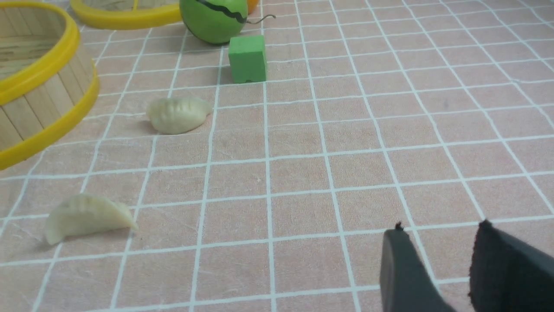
Is it the case that pixel (94, 97) lies farther from the camera than pixel (154, 274)? yes
What's the range from the camera to pixel (198, 129)? Report lengths in inches. Depth: 14.1 inches.
Pixel (315, 23) closer than 46 inches to the lens? yes
How far is pixel (47, 48) from me, looking through this camera? Report lengths in inches. Estimated at 16.6 inches.
How far away from the viewer does pixel (390, 37) sit? Report lengths in inches. Roughly 18.2 inches from the viewpoint.
What's the range from the camera to pixel (521, 57)? Report lengths in inches. I'd say 16.3 inches.
What's the length of the vector from pixel (94, 97) to pixel (198, 129)? Report lengths in inches. roughly 4.8 inches
